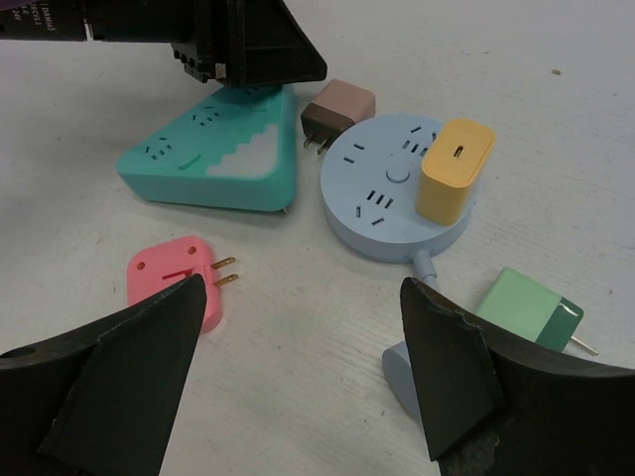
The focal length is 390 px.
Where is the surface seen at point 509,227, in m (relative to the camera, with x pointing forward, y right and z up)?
(0.251, 0.125, 0.011)

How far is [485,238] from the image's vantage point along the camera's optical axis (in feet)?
0.820

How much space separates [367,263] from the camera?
0.254 m

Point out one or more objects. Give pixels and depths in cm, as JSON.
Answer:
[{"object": "green plug", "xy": [525, 309], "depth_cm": 20.1}]

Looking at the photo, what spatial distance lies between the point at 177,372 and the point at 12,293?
0.783 feet

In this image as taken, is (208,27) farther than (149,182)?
No

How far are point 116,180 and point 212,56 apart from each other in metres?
0.141

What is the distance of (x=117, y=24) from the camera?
0.712ft

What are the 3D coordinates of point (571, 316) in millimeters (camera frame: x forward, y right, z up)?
(197, 130, -37)

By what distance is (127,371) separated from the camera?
91mm

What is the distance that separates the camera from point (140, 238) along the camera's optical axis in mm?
286

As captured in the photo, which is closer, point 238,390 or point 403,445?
point 403,445

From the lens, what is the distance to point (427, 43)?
1.097 feet

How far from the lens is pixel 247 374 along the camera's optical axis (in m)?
0.233

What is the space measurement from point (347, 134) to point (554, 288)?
0.162m

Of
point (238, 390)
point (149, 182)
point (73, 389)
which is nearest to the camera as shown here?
point (73, 389)

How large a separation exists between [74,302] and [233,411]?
0.462 ft

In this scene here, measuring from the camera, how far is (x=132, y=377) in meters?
0.093
